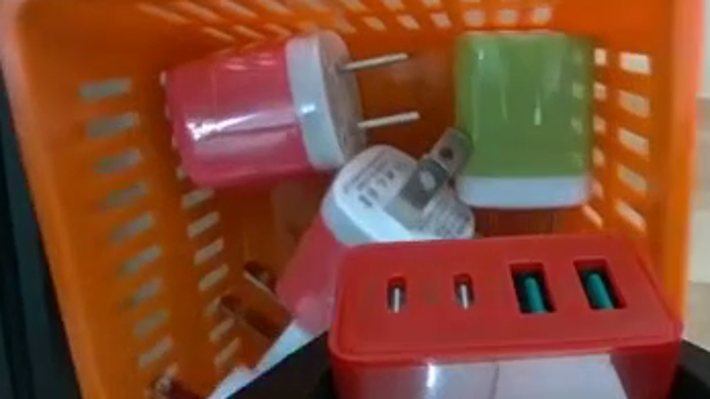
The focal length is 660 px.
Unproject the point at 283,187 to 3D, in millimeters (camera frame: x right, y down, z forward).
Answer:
(-17, -3, 166)

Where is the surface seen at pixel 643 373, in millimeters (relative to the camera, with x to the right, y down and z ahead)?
(36, 21, 77)

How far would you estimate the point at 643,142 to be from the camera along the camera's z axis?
0.11 metres

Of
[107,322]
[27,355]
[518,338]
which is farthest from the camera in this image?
[27,355]

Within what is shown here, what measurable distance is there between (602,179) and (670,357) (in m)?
0.06

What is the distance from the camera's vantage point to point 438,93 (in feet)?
0.51

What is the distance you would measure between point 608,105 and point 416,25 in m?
0.04

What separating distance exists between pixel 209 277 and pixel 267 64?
0.06 meters

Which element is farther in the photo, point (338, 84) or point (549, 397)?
point (338, 84)

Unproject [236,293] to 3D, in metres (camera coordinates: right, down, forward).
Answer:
(-0.030, 0.024, 0.173)

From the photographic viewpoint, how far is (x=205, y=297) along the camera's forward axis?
0.533 ft

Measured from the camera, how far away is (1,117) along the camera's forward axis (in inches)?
6.44

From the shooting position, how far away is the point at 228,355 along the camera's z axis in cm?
17.0

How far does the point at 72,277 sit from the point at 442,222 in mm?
68

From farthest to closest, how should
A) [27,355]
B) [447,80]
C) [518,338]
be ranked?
[27,355] → [447,80] → [518,338]

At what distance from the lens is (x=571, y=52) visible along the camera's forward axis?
0.404 feet

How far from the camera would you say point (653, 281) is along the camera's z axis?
84 millimetres

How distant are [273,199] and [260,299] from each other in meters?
0.03

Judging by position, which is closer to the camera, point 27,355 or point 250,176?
point 250,176

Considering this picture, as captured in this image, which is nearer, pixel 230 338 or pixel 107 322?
pixel 107 322

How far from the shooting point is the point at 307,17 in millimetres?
127

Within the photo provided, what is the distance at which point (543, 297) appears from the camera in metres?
0.09

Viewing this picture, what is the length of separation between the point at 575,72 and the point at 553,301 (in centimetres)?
5.8
